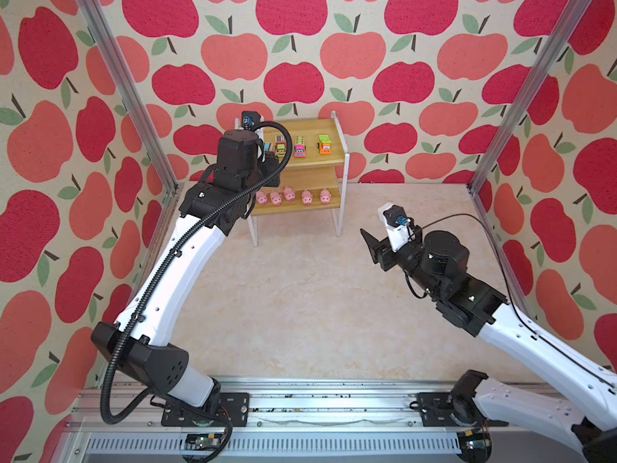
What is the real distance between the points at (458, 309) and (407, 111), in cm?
72.3
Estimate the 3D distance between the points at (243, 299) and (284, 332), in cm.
16.0
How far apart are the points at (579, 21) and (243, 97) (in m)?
0.918
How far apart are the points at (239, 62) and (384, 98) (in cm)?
45.5
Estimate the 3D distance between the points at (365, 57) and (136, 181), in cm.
84.1
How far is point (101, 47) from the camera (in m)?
0.843
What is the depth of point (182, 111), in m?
1.035
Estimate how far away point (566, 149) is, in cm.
83.9
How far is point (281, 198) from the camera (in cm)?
95.4
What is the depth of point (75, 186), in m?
0.754
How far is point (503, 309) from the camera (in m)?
0.504
